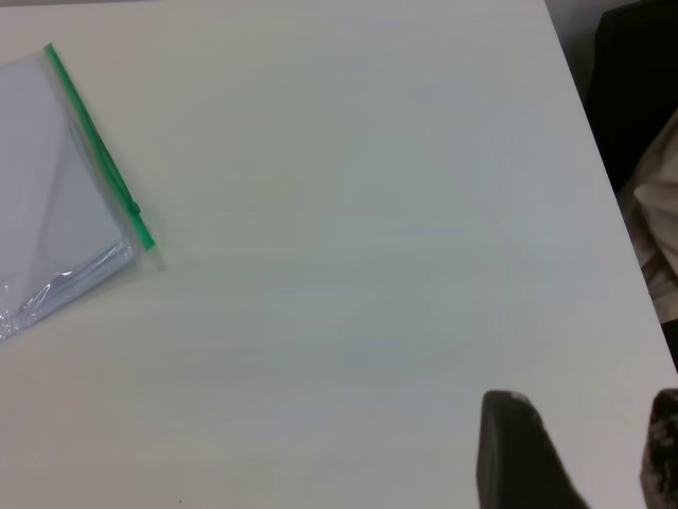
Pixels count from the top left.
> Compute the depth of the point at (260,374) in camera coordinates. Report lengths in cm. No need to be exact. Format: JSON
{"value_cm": 50}
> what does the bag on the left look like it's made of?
it looks like it's made of clear plastic.
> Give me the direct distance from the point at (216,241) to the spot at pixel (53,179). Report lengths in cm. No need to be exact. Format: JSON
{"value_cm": 17}
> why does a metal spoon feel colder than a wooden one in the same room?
metal conducts heat away from your hand faster than wood does.
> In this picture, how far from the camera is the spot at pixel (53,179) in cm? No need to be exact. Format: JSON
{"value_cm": 60}
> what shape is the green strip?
long, thin and straight
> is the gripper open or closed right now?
it's open, with a gap between its two fingers.
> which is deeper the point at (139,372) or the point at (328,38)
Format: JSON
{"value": "point at (328,38)"}
